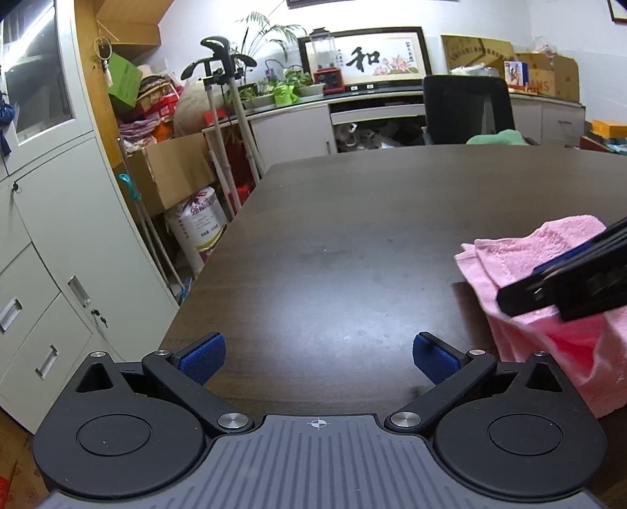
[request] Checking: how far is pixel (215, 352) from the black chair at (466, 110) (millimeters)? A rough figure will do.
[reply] 1466 millimetres
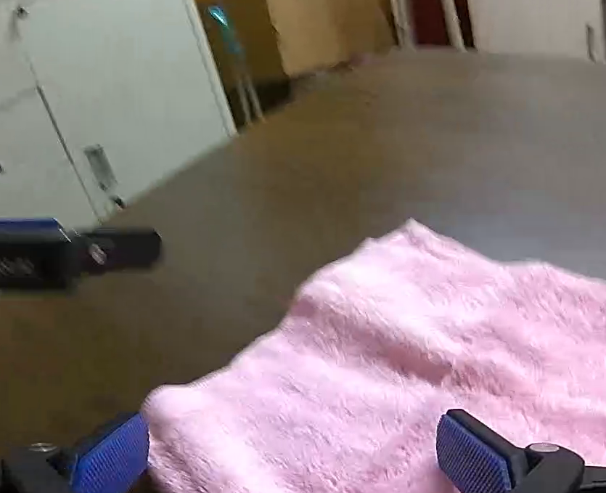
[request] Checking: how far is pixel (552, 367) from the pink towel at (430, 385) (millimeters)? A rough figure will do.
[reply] 46 millimetres
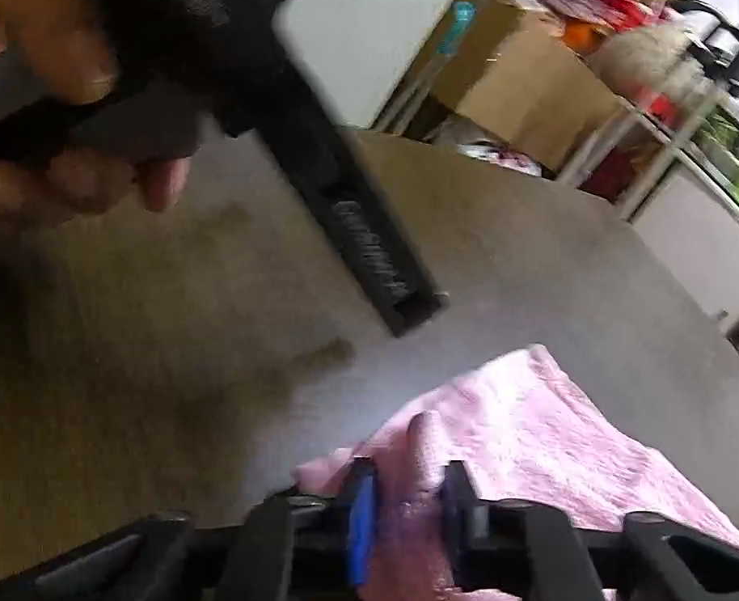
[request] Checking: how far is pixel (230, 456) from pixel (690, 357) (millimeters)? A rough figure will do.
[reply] 426 millimetres
